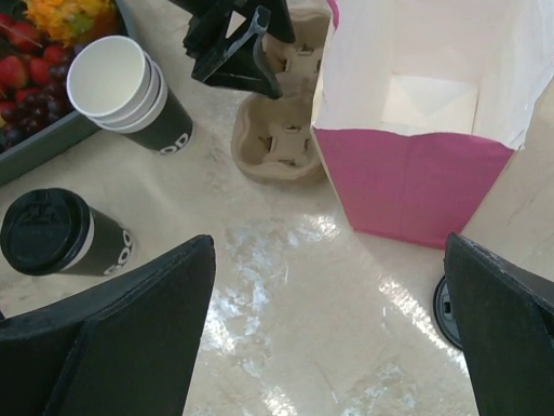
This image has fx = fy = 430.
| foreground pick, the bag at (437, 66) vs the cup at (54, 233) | the cup |
